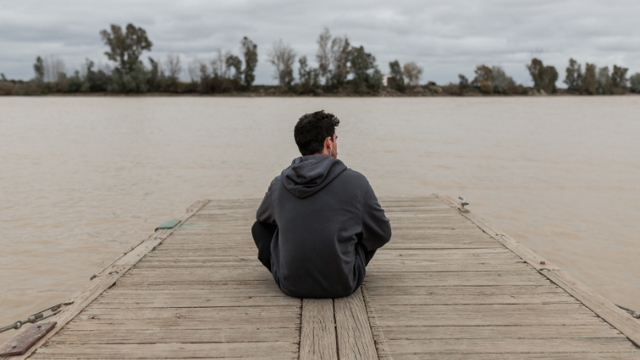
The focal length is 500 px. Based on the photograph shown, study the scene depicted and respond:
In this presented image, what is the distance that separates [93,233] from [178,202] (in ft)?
7.95

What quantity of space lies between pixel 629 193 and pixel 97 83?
68.3 metres

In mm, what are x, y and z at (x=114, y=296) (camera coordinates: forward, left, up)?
(3367, 1383, -781)

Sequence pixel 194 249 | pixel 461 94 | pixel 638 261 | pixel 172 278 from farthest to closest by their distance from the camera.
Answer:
1. pixel 461 94
2. pixel 638 261
3. pixel 194 249
4. pixel 172 278

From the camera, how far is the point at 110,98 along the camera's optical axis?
63094 millimetres

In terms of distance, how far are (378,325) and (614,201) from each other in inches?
373

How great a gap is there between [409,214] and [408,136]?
16.9m

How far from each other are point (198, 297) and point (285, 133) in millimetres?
20528

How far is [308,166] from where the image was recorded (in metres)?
2.95

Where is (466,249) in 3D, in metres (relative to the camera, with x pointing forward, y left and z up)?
(4.48, -1.31, -0.62)

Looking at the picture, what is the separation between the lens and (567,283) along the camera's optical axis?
3.49m

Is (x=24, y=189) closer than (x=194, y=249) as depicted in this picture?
No

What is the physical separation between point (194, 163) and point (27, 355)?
12985 millimetres

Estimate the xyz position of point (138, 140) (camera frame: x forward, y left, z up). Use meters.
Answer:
(20.84, 7.53, 1.65)

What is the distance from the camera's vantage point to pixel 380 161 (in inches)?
621

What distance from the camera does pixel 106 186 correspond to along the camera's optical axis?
38.6 ft

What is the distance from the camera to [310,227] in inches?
116

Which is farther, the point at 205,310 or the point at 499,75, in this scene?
the point at 499,75

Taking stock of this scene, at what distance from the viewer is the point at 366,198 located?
10.0 feet

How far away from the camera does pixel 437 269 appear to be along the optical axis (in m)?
3.91

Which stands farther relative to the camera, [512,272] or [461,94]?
[461,94]

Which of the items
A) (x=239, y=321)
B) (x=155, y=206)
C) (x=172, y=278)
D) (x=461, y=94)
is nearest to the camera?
(x=239, y=321)

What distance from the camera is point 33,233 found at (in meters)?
7.95
